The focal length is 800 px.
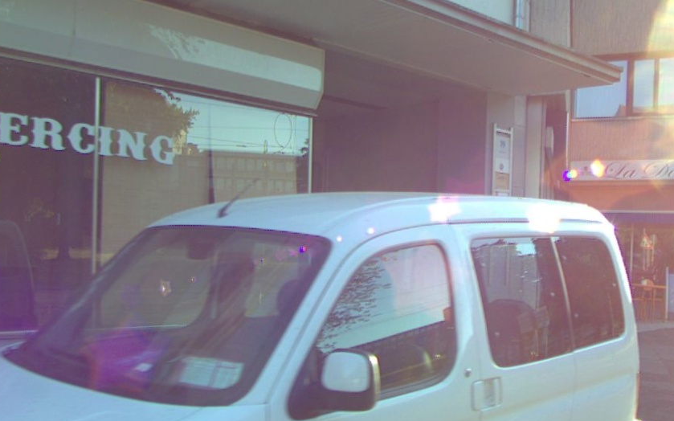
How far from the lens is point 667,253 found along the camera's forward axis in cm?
2563

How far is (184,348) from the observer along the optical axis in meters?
3.93

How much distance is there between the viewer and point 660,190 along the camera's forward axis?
84.2 ft

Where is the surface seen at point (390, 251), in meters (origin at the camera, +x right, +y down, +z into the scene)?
(0.19, 0.15, 2.99)

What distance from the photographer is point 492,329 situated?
131 inches

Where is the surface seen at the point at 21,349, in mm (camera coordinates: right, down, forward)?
(-1311, 553, 3148)

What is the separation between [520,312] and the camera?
132 inches

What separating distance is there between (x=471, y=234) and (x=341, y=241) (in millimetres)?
762

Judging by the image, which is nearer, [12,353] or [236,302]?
[236,302]

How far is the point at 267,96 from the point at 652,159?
790 inches

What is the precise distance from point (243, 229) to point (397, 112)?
1005cm

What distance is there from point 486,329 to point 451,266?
0.91ft

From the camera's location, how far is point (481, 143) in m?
11.5

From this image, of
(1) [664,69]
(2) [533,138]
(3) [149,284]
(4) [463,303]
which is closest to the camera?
(3) [149,284]

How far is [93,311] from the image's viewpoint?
10.7ft

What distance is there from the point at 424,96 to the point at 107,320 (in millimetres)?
9614

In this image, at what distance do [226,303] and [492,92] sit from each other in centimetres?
934

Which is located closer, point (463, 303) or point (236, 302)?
point (236, 302)

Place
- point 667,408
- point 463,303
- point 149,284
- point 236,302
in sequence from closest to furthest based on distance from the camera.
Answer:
point 236,302, point 149,284, point 463,303, point 667,408

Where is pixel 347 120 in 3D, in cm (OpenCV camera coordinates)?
(13, -143, 1362)

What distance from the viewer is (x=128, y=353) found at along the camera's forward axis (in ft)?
12.3

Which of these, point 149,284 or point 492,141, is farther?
point 492,141

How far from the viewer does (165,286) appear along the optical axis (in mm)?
2999
